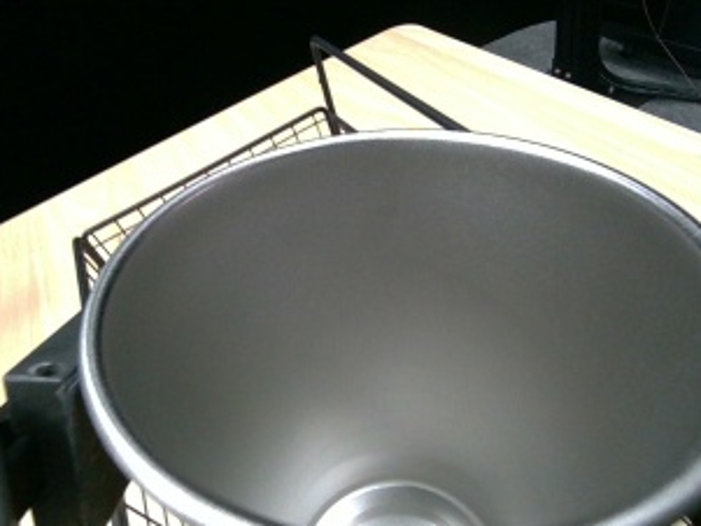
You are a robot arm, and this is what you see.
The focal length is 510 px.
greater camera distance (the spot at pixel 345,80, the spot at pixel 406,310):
spot at pixel 345,80
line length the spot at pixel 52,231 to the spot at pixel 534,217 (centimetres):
41.7
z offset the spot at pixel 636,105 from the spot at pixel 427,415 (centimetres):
127.4
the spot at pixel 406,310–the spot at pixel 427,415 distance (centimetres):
2.6
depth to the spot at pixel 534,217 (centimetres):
9.4
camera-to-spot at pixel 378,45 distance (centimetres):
49.3
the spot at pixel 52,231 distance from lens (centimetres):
40.4
